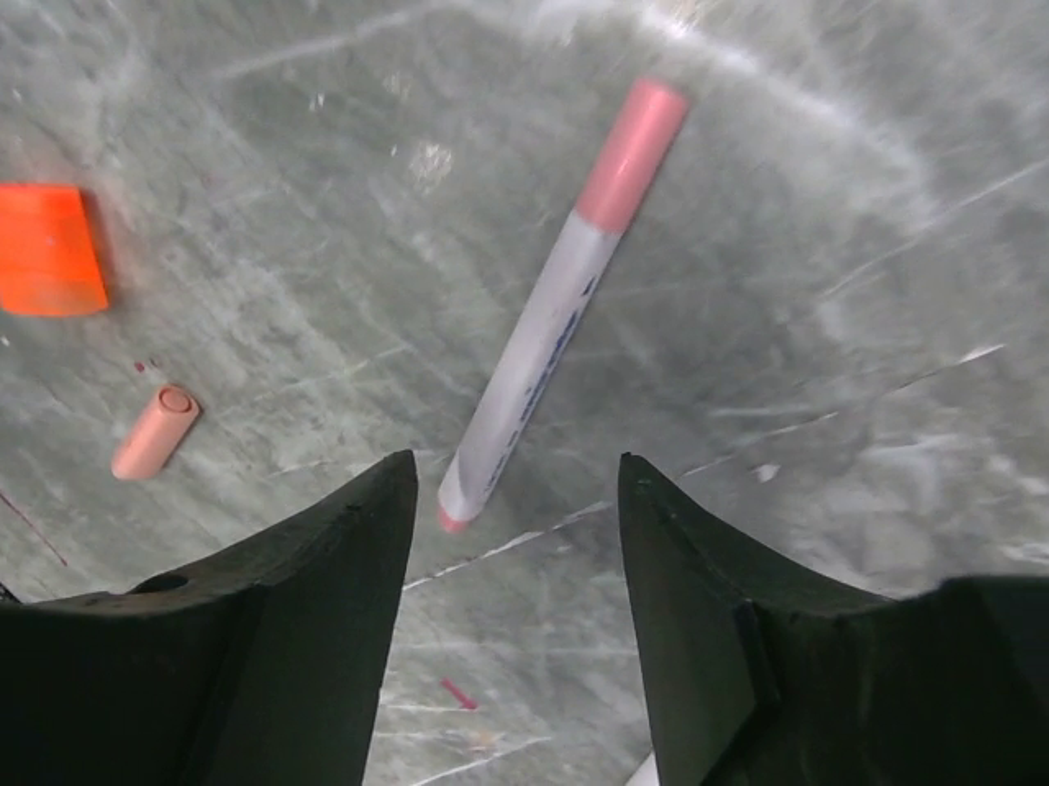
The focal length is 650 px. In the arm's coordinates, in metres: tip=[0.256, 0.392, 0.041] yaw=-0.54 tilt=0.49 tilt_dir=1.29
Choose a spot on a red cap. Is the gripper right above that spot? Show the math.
Red cap: at (653, 113)
Where the gripper would land: (530, 422)
Error right in the image ≈ 0.026 m
Error up in the image ≈ 0.076 m
Image right, in the arm's axes = (cos(yaw), sin(yaw)) = (cos(-0.54), sin(-0.54)) = (0.858, -0.514)
Image up, in the arm's axes = (-sin(yaw), cos(yaw)) = (0.514, 0.858)
Move = error right × image right + error up × image up = 0.026 × (0.858, -0.514) + 0.076 × (0.514, 0.858) = (0.061, 0.052) m
Target = tip + move = (0.256, 0.392) + (0.061, 0.052) = (0.317, 0.444) m
Length of the move = √(0.061² + 0.052²) = 0.080 m
Lined up (within 0.02 m)? 0.080 ≥ 0.02, so no
